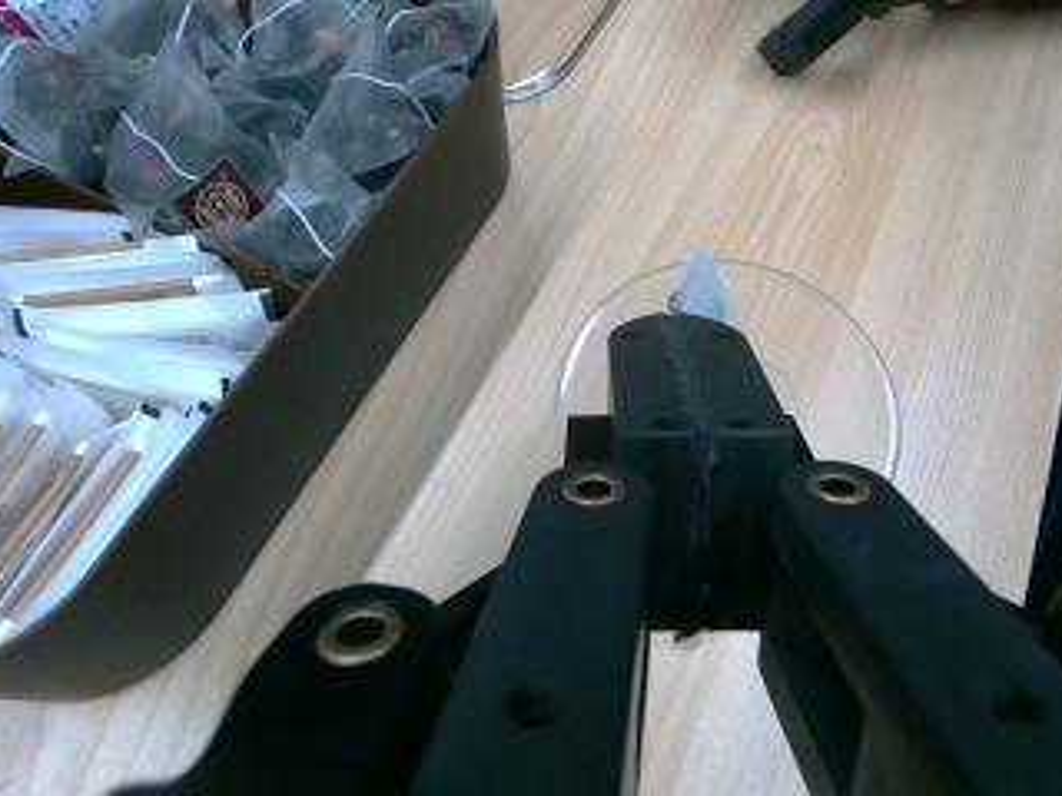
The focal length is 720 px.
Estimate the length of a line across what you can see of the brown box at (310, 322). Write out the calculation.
True size ~ 21.7 cm
Edges: (26, 697), (500, 74)
Apparent size = sqrt((500 - 26)**2 + (697 - 74)**2) = 783 px
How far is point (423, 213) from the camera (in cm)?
22.3
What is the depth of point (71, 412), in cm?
18.3
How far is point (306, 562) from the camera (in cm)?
21.9
